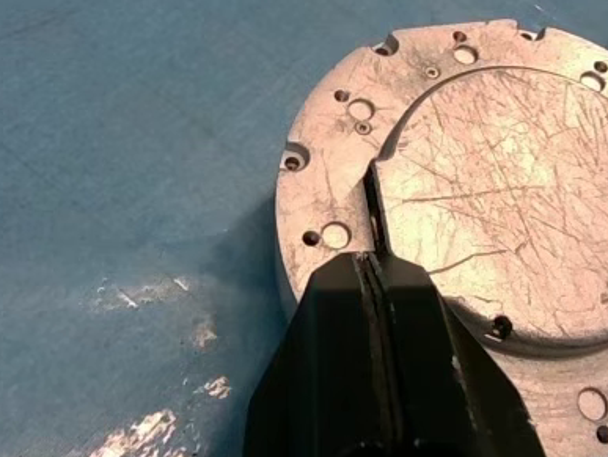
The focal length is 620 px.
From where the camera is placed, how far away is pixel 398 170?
4.24 inches

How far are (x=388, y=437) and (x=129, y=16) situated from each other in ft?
0.465

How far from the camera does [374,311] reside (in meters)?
0.081

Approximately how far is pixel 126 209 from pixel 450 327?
87 mm

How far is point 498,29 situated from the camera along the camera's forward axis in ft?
0.427

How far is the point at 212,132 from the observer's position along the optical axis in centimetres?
15.5

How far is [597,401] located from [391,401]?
0.166 ft

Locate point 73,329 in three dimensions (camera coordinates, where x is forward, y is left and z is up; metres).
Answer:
(0.123, 0.045, -0.020)

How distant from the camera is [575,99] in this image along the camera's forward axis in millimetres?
120

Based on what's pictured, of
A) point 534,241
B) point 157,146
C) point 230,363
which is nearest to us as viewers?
point 534,241

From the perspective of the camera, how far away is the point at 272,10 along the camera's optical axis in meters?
0.182

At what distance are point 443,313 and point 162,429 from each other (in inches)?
2.61

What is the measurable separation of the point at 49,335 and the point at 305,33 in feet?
0.363

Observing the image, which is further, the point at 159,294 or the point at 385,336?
the point at 159,294

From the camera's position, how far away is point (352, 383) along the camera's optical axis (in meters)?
0.067

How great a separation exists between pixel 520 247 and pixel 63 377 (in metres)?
0.087

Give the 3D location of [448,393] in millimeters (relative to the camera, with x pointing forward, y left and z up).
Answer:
(66, -15, -17)

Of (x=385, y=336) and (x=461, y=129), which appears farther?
(x=461, y=129)

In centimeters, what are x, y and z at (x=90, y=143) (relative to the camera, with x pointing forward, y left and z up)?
(14.4, 5.0, 2.0)

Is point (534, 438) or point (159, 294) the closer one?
point (534, 438)

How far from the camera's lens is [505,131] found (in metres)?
0.114

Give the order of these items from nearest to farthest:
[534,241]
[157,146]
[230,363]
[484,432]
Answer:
1. [484,432]
2. [534,241]
3. [230,363]
4. [157,146]

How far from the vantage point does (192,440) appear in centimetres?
12.0
